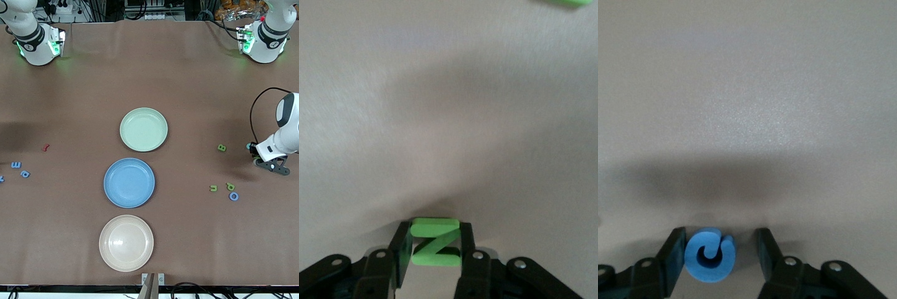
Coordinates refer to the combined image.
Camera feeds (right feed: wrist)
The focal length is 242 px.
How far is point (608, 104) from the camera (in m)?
0.15
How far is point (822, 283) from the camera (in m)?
0.10
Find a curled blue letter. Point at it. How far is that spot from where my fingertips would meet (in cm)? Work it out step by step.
Where the fingertips would meet: at (722, 238), depth ≈ 16.4 cm
Curled blue letter: at (709, 255), depth ≈ 14.2 cm
Forward = object depth - fingertip depth = 14.2 - 16.4 = -2.2 cm
Right of the fingertips ≈ -0.6 cm
Down from the fingertips ≈ 0.2 cm
Total distance = √(forward² + right² + down²) = √((-2.2)² + (-0.6)² + 0.2²) = 2.3 cm
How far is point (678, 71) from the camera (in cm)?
14.9
